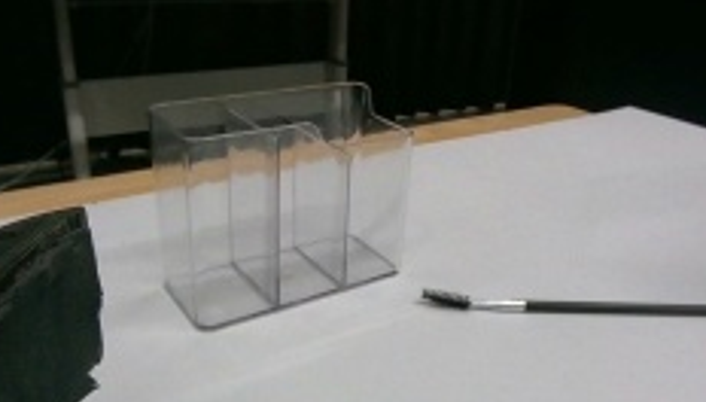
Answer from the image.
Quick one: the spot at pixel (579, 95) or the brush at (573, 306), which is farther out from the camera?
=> the spot at pixel (579, 95)
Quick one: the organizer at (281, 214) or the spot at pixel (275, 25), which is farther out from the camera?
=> the spot at pixel (275, 25)
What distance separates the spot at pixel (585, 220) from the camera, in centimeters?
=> 47.6 centimeters
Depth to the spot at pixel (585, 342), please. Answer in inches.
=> 13.3 inches
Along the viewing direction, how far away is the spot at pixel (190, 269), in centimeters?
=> 31.8 centimeters
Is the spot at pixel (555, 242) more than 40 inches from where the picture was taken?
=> no
